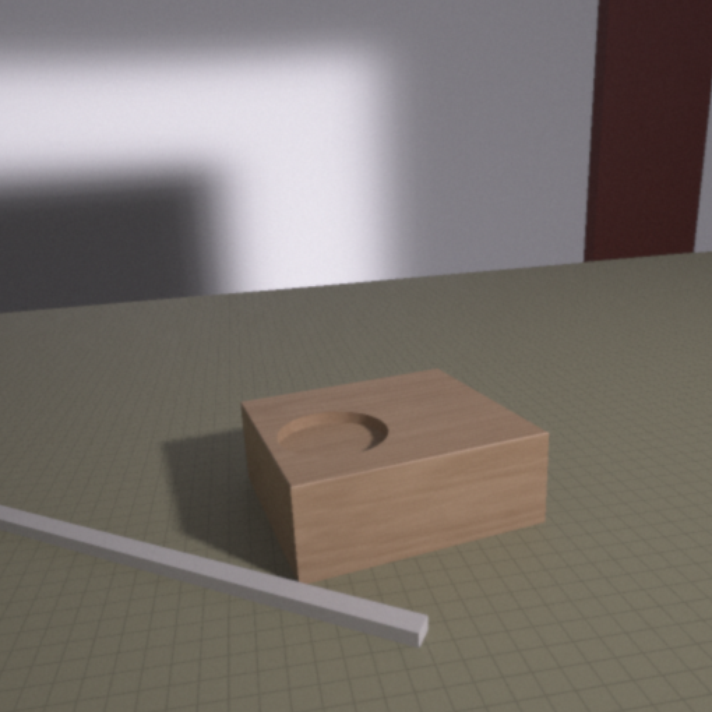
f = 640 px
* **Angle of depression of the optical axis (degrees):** 17
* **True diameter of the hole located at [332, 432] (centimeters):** 4.8
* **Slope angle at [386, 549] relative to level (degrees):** 90
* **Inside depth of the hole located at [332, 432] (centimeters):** 0.6
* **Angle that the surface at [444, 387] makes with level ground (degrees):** 0
